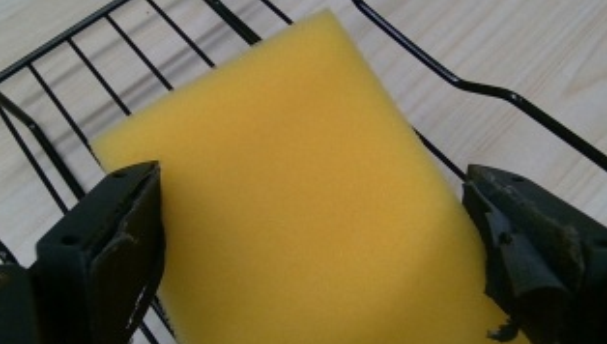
Prompt: Give an estimate of the distance between the yellow sponge located at [302, 217] and the point at [192, 323].
Response: about 3.4 centimetres

Prompt: What's the z-distance of the yellow sponge located at [302, 217] from the camera?
Response: about 9.5 centimetres

Prompt: What's the depth to the point at [171, 205]?
Response: about 9.5 centimetres

Prompt: Give me the depth of the point at [211, 111].
Response: about 10.2 centimetres

Prompt: Tell me the distance from the viewpoint to the point at [418, 277].
Response: about 9.2 centimetres

Prompt: How much larger is the depth of the point at [509, 64] than that of the point at [159, 256]?
Response: about 10.6 centimetres

